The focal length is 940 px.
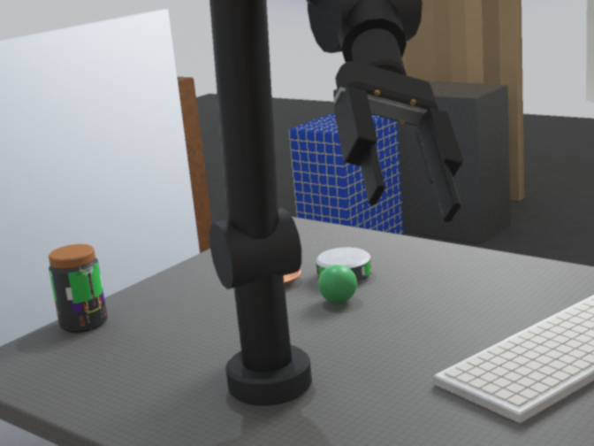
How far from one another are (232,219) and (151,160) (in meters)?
0.836

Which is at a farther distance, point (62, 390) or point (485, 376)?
point (62, 390)

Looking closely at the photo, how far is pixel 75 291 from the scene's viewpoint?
1.340m

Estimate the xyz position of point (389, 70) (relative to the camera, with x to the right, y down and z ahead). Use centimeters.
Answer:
(8.1, -13.4, 82.8)

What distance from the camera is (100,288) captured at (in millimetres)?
1369

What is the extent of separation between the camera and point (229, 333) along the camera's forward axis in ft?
4.331

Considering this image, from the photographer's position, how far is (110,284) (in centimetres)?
182.7

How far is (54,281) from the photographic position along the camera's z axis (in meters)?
1.345

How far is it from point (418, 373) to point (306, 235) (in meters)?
0.562

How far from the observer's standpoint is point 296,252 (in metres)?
1.084

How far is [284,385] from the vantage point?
3.639 feet

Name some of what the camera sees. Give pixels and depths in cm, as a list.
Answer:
- can (346, 259): 145.3 cm
- keyboard (561, 353): 114.1 cm
- ball (337, 283): 135.3 cm
- jar (77, 288): 133.9 cm

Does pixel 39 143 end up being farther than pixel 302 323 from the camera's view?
Yes

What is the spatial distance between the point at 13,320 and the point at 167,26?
25.23 inches

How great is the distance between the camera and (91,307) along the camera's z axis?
4.450ft

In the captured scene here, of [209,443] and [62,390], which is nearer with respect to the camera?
[209,443]

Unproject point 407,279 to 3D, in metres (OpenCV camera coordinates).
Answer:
(0.169, 0.086, 1.449)

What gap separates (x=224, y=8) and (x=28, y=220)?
83.2 centimetres
